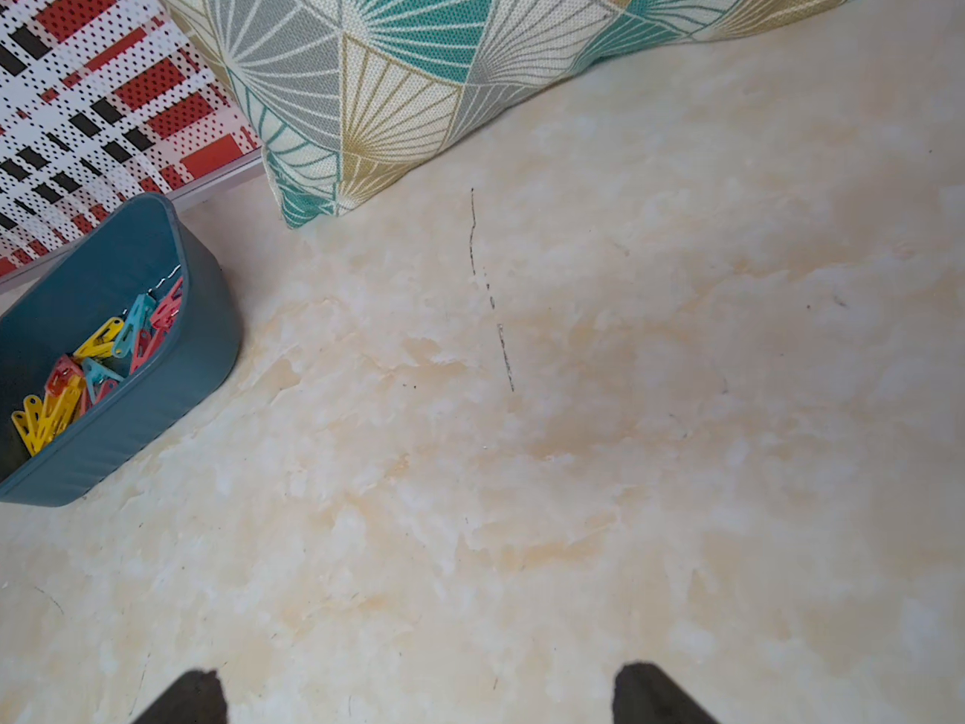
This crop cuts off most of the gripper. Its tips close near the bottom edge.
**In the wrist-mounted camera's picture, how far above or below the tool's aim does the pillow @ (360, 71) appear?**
The TCP, moving up or down in the tool frame to center on the pillow, needs to go 12.5 cm up.

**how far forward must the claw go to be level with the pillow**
The remaining forward travel before the fingers are even with the pillow is 24.5 cm.

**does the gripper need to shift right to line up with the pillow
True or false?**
false

